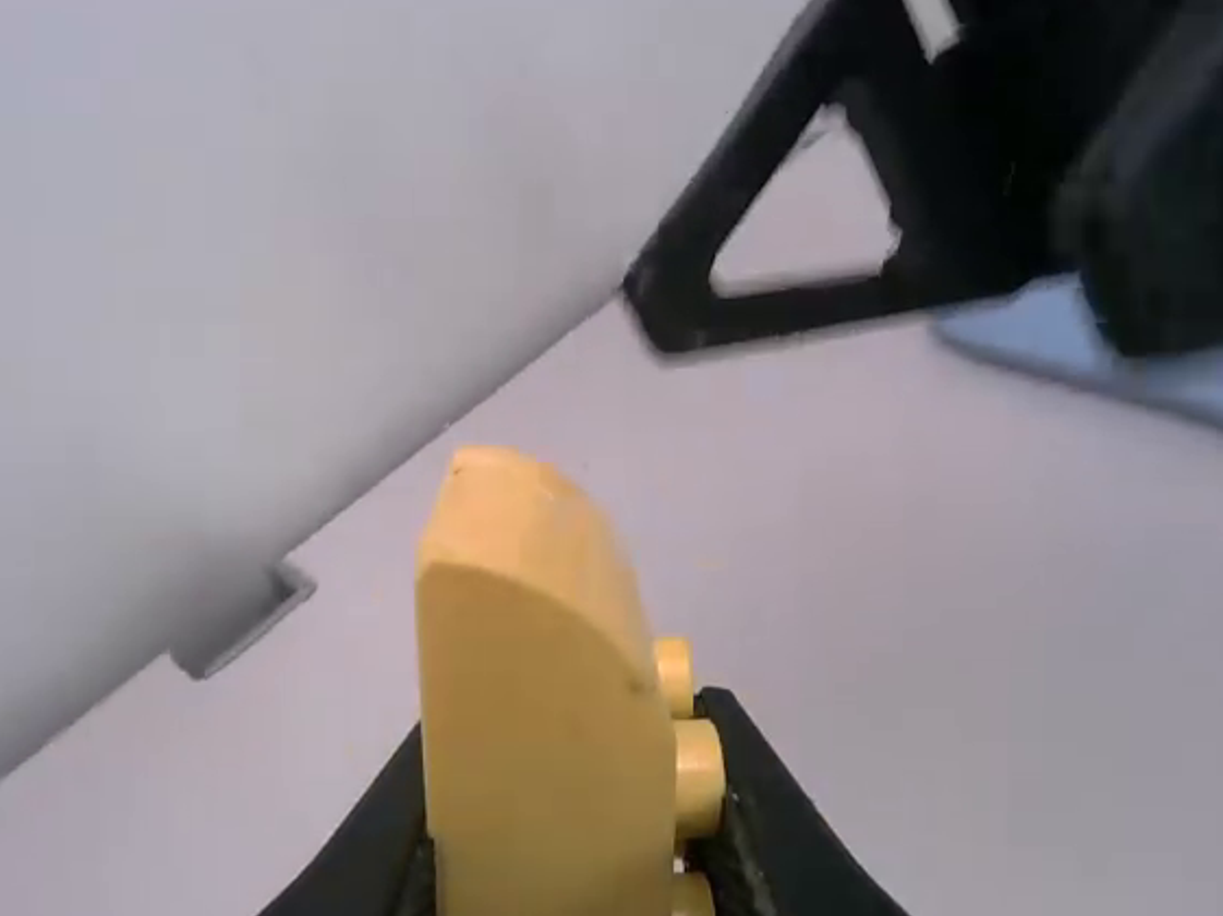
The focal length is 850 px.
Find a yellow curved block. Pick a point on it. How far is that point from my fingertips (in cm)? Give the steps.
Where the fingertips would meet: pixel (576, 744), depth: about 9.5 cm
Yellow curved block: pixel (546, 716), depth: about 6.7 cm
Forward = object depth - fingertip depth = 6.7 - 9.5 = -2.8 cm
Right of the fingertips: about -0.3 cm
Down from the fingertips: about -1.2 cm
Total distance = sqrt(forward^2 + right^2 + down^2) = sqrt((-2.8)^2 + (-0.3)^2 + (-1.2)^2) = 3.1 cm
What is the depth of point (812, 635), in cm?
34.9
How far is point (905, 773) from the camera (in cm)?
30.0
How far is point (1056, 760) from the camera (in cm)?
29.7
